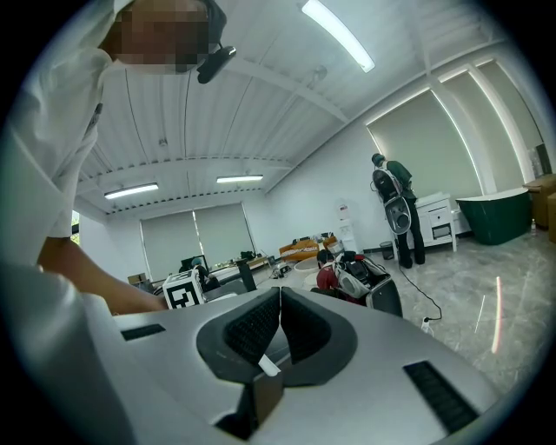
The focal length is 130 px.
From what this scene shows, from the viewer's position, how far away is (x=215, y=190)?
4.125 metres

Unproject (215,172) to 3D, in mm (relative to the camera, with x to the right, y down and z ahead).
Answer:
(-1668, -1307, 3088)

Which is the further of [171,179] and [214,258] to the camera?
[214,258]

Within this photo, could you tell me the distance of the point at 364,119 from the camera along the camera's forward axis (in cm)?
203.0

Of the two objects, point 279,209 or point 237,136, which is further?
point 279,209

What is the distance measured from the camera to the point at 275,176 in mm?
4485

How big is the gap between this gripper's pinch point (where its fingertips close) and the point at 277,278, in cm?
317.5

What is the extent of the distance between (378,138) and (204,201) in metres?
5.166

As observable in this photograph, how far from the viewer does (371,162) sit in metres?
2.191

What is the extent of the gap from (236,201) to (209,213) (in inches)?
42.89

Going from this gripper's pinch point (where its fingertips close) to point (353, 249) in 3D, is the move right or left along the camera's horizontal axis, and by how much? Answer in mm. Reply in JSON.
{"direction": "right", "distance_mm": 1515}

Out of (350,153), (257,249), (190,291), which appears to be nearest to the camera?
(190,291)

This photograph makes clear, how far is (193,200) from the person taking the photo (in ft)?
12.979

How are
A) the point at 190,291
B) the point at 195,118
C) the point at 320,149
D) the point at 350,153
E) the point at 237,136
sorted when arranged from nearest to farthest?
the point at 190,291 → the point at 195,118 → the point at 237,136 → the point at 350,153 → the point at 320,149

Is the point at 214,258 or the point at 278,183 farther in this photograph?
the point at 278,183

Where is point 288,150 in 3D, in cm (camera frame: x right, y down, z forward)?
(22.7, -186.6, 314.2)

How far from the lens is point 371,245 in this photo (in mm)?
2492

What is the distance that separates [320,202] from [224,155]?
103.50 inches

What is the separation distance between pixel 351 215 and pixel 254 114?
2781 millimetres

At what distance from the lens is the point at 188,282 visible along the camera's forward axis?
0.675ft

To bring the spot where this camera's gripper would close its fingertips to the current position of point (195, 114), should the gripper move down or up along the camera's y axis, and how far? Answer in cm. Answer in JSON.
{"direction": "up", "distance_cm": 161.3}

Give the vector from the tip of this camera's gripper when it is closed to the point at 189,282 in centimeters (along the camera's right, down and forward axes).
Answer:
(-16.3, 6.1, 10.0)

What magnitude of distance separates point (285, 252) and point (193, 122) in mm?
3930

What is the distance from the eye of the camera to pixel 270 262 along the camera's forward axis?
4305 millimetres

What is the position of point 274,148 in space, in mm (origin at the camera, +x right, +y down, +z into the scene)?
(-143, -1775, 2871)

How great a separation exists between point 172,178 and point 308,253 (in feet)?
12.548

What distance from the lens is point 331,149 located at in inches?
110.88
